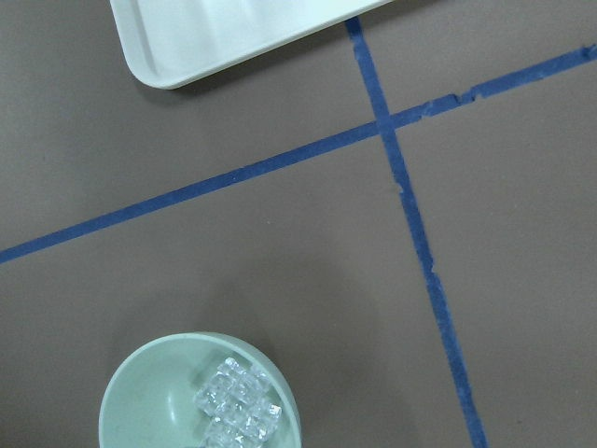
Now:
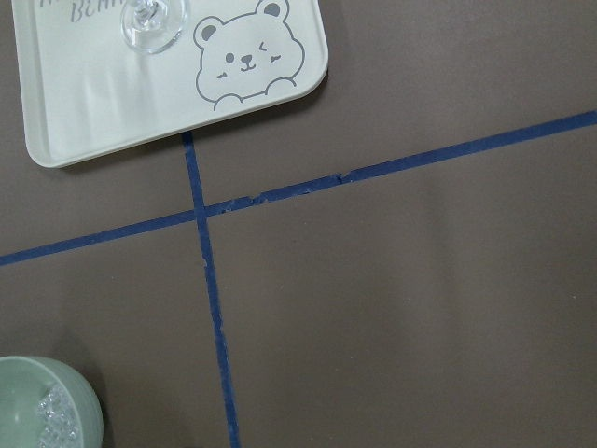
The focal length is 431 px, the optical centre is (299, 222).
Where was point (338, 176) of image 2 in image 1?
[583, 52]
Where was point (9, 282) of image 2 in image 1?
[124, 245]
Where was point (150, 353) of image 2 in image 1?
[336, 311]
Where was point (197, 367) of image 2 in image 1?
[405, 321]
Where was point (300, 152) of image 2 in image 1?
[524, 25]
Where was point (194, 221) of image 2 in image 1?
[377, 136]
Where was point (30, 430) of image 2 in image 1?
[187, 424]
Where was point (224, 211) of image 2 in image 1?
[420, 117]
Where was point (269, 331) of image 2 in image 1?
[502, 265]
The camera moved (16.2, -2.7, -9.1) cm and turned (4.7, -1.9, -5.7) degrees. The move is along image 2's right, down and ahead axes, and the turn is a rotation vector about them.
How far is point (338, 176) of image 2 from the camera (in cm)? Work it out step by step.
In image 1: (583, 52)
Lens distortion: small
Without the rotation = (583, 52) rotated by (-4.7, 1.9, 5.7) degrees = (610, 117)
Parallax in x = 610 - 338 = 272 px
Pixels from centre = 610 - 299 = 311 px
Depth = (focal length * move right - pixels from centre * move ahead) / parallax = (431 * 16.2 - 311 * (-9.1)) / 272 = (6982.2 - (-2830.1)) / 272 = 9812.3 / 272 = 36.1 cm
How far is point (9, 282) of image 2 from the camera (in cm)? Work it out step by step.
In image 1: (124, 245)
Lens distortion: small
Without the rotation = (124, 245) rotated by (-4.7, 1.9, 5.7) degrees = (136, 263)
Parallax in x = 136 - 9 = 127 px
Pixels from centre = 136 - 299 = -163 px
Depth = (focal length * move right - pixels from centre * move ahead) / parallax = (431 * 16.2 - (-163) * (-9.1)) / 127 = (6982.2 - 1483.3) / 127 = 5498.9 / 127 = 43.3 cm
